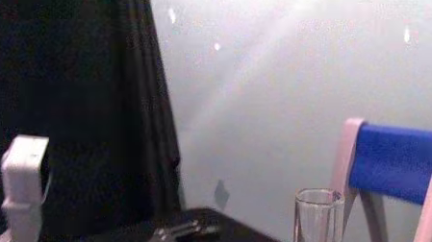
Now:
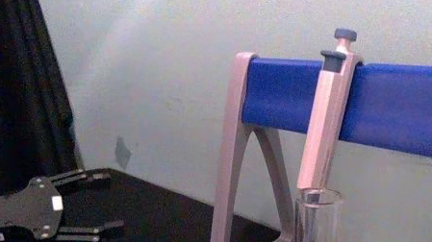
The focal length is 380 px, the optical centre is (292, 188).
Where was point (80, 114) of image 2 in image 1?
[186, 157]
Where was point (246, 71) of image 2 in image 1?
[356, 136]
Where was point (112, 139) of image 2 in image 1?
[213, 181]
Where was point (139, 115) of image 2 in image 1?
[241, 162]
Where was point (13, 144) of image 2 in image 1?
[130, 181]
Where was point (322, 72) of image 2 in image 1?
out of view
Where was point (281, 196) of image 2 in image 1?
out of view
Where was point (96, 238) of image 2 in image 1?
out of view
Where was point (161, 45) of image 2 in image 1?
[267, 100]
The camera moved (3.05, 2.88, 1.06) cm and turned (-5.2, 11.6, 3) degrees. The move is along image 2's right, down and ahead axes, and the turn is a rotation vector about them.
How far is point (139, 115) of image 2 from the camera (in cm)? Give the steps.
Same point in image 1: (241, 162)
Lens distortion: small
Without the rotation = (241, 162) rotated by (5.2, -11.6, -3) degrees = (156, 130)
Shift in x = 156 - 139 = 17 px
Pixels from centre = 156 - 292 = -136 px
Depth = (focal length * move right - pixels from centre * move ahead) / shift = (380 * 3.05 - (-136) * 1.06) / 17 = (1159 - (-144.16)) / 17 = 1303.16 / 17 = 76.7 cm
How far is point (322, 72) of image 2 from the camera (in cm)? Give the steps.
Same point in image 1: out of view, so can't triangulate
Depth: about 30.5 cm
